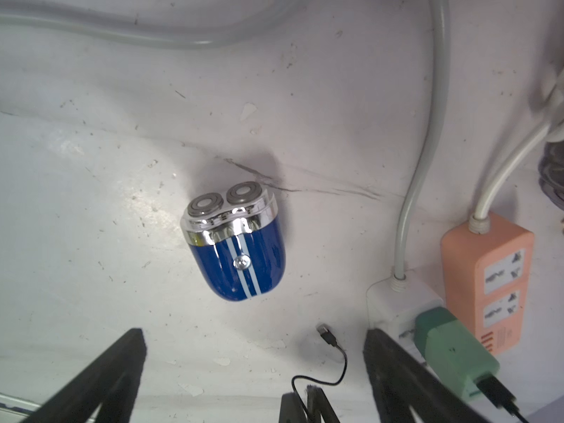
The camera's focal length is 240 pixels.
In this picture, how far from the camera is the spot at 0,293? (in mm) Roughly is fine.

138

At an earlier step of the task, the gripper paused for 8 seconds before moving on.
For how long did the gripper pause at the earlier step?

8 seconds.

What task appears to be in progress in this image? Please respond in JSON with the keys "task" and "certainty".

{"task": "possibly picking up or charging the electric shaver", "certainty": "low"}

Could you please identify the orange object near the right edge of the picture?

It is an orange power strip with white socket panels.

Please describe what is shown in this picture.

The picture shows a blue and silver twin-head electric shaver on a scuffed white surface, with several cables, an orange power strip, a white power strip and a green plug-in adapter around it, and dark gripper parts at the bottom edge.

